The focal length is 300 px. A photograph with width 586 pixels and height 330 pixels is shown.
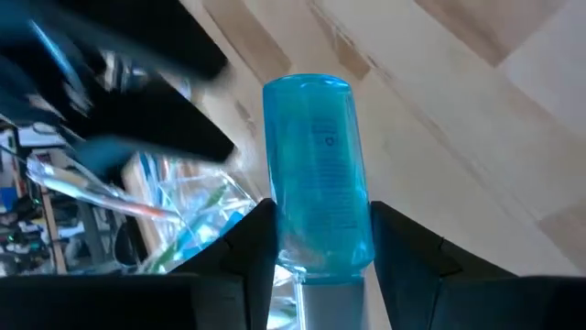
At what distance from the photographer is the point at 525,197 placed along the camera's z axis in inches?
5.82

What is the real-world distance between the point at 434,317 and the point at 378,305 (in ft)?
0.56

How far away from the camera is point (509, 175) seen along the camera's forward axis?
0.15m

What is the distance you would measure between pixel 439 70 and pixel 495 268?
139 millimetres

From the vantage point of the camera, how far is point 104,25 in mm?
94

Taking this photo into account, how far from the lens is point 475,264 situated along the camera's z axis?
62 millimetres

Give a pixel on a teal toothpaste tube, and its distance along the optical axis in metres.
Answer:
(317, 174), 0.101 metres

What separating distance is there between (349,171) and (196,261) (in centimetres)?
6.0

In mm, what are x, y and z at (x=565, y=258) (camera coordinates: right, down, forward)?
(128, 43, 139)

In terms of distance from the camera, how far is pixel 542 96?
0.14 metres

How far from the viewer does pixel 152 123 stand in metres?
0.16

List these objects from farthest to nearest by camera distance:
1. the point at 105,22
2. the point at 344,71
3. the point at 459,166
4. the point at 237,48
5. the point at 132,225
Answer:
the point at 132,225 → the point at 237,48 → the point at 344,71 → the point at 459,166 → the point at 105,22

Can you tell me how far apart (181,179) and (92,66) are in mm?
309

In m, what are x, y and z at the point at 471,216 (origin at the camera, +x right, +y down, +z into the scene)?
(0.100, 0.028, 0.167)

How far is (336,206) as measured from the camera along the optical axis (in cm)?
9.8

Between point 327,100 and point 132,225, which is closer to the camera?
point 327,100

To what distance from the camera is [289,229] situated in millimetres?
96

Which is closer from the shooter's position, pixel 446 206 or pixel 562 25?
pixel 562 25
